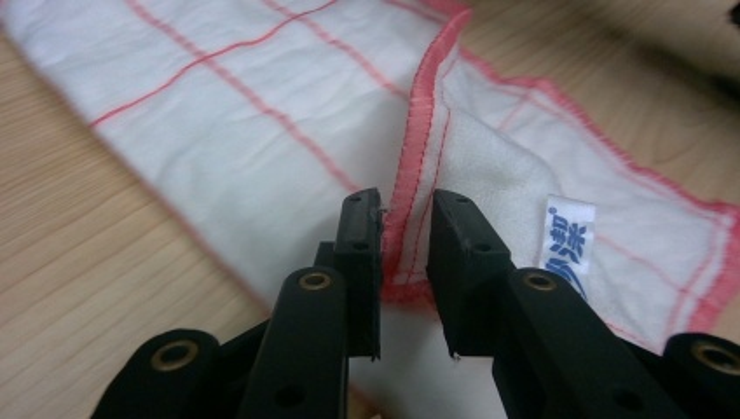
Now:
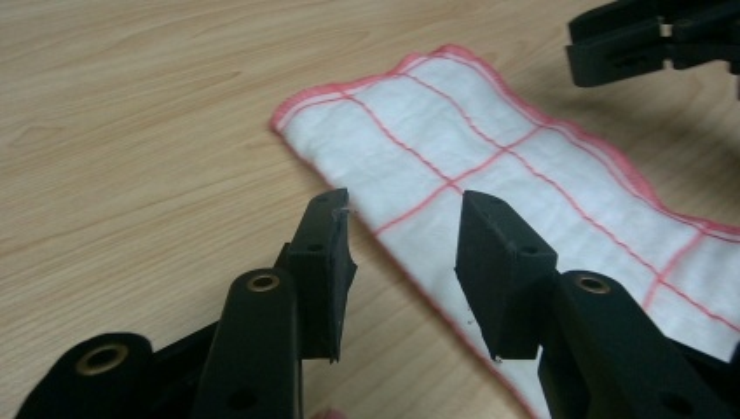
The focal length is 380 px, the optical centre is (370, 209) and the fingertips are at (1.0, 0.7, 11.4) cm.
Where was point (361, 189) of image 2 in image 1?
[73, 74]
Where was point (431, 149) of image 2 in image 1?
[190, 21]
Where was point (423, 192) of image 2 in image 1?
[164, 74]
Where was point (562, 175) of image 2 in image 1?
[363, 38]
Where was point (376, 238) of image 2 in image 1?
[92, 131]
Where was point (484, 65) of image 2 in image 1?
out of view
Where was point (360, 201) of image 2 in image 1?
[69, 89]
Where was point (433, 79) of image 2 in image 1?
out of view
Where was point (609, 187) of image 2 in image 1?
[418, 45]
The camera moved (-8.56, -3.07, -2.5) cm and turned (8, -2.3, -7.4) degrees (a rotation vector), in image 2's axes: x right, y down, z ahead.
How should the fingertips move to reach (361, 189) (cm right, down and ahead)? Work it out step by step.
Match in image 1: (73, 74)
Lens distortion: small
Without the rotation = (73, 74) rotated by (-8, 2.3, 7.4) degrees = (124, 101)
Parallax in x = 124 − 361 = -237 px
Pixels from centre = 124 − 370 = -246 px
Depth = (focal length × move right − pixels from centre × move ahead) / parallax = (380 × (-8.56) − (-246) × (-2.5)) / (-237) = (-3252.8 − 615) / (-237) = -3867.8 / (-237) = 16.3 cm
Right of the camera = (x − centre x) × depth / focal length = (361 − 370) × 16.3 / 380 = -0.4 cm
Down from the camera = (y − centre y) × depth / focal length = (189 − 209) × 16.3 / 380 = -0.9 cm
From the fingertips = (right, down, depth) − fingertips = (-0.4, -0.9, 16.3) − (1.0, 0.7, 11.4) = (-1.4, -1.6, 4.9) cm
If I closed now, would that point be between the fingertips? no
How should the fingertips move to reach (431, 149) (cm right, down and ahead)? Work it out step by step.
Match in image 1: (190, 21)
Lens distortion: small
Without the rotation = (190, 21) rotated by (-8, 2.3, 7.4) degrees = (239, 67)
Parallax in x = 239 − 431 = -192 px
Pixels from centre = 239 − 370 = -131 px
Depth = (focal length × move right − pixels from centre × move ahead) / parallax = (380 × (-8.56) − (-131) × (-2.5)) / (-192) = (-3252.8 − 327.5) / (-192) = -3580.3 / (-192) = 18.6 cm
Right of the camera = (x − centre x) × depth / focal length = (431 − 370) × 18.6 / 380 = 3.0 cm
Down from the camera = (y − centre y) × depth / focal length = (149 − 209) × 18.6 / 380 = -2.9 cm
From the fingertips = (right, down, depth) − fingertips = (3.0, -2.9, 18.6) − (1.0, 0.7, 11.4) = (2.0, -3.6, 7.2) cm
If I closed now, would that point be between the fingertips? no
